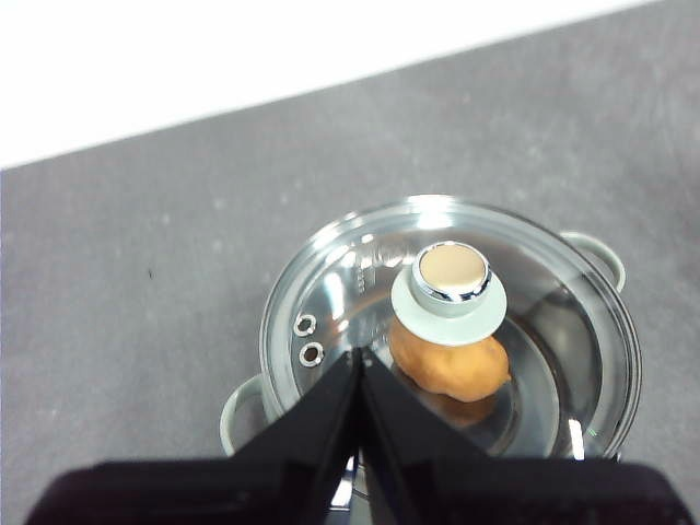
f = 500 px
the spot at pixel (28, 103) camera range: 64.8 centimetres.
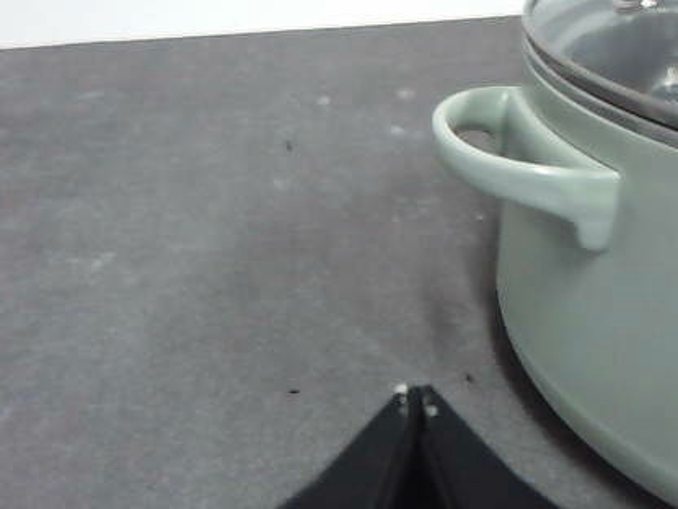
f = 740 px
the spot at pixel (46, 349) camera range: 35.1 centimetres.
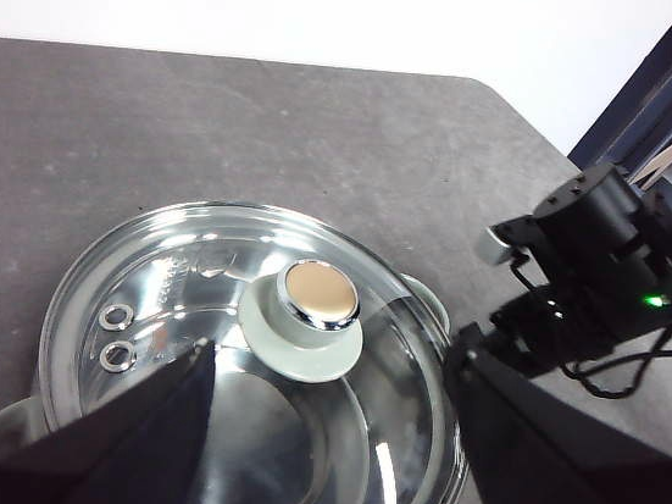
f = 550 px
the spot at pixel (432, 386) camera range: 36.4 centimetres.
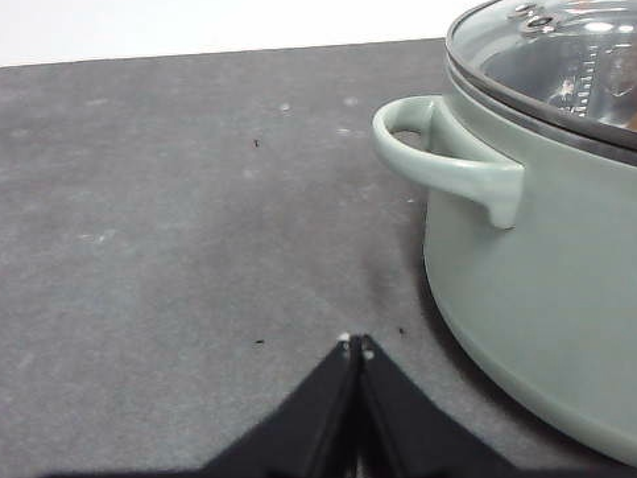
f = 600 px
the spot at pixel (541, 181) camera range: 19.1 centimetres.
